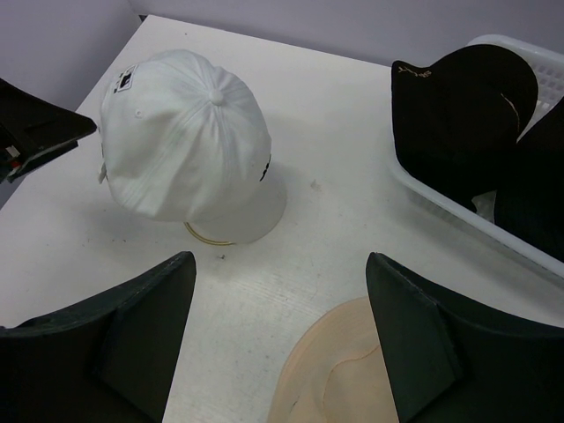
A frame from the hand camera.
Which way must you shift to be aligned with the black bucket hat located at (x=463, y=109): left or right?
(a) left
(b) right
(b)
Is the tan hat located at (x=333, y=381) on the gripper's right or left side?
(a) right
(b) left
(a)
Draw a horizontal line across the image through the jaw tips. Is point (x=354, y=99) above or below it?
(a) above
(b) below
(a)
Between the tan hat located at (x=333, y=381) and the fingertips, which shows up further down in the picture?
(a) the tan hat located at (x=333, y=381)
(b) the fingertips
(a)
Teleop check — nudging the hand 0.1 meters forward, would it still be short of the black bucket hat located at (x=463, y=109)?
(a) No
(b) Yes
(b)
